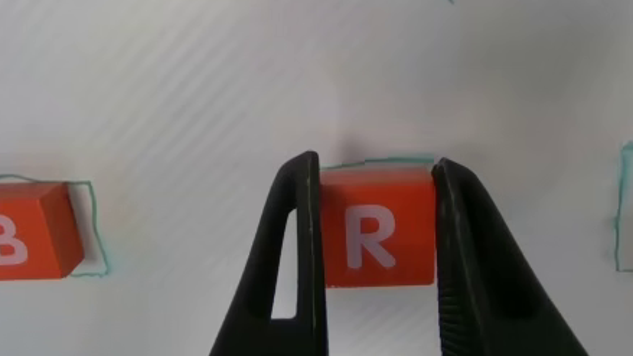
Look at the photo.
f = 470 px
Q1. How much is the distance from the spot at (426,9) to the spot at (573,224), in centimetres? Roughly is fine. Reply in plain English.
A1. distance from the spot at (426,9) to the spot at (573,224) is roughly 9 centimeters

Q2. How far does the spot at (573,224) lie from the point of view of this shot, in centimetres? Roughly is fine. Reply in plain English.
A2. Seen from the camera, the spot at (573,224) lies at a depth of 16 centimeters.

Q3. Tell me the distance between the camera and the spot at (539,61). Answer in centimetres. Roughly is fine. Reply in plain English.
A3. The z-distance from the camera to the spot at (539,61) is 14 centimeters.

